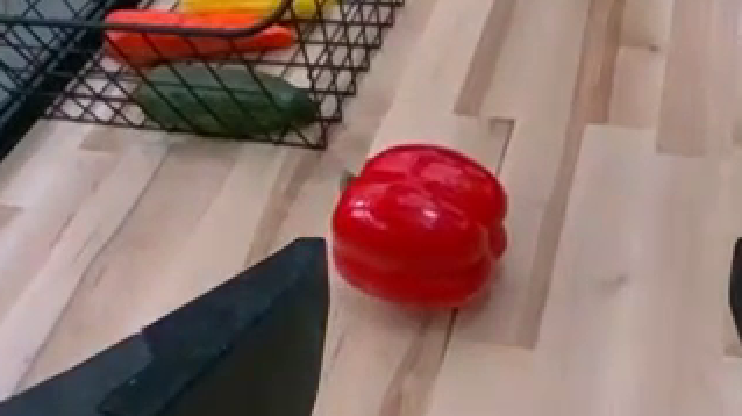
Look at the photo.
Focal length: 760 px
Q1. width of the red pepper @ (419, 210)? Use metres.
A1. 0.082 metres or so.

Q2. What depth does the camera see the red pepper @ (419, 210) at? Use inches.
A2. Depth: 14.0 inches.

